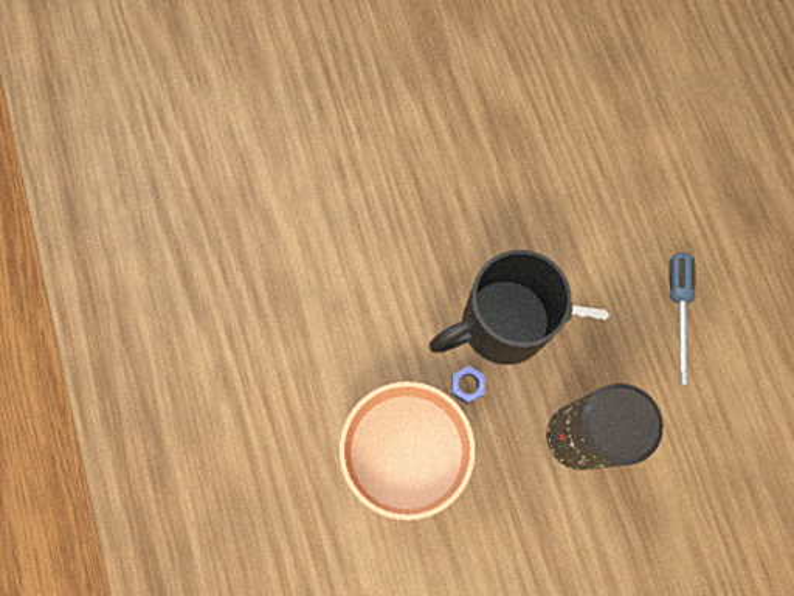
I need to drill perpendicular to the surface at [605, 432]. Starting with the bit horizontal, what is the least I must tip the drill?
90 degrees
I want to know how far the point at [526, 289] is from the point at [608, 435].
18.6 cm
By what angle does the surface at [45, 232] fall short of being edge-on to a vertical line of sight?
90 degrees
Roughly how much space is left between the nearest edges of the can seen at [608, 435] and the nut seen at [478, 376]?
5.7 cm
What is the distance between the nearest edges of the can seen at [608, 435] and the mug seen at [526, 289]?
4.7 cm
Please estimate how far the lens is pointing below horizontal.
76 degrees
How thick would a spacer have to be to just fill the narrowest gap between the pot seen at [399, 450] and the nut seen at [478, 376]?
1.1 cm
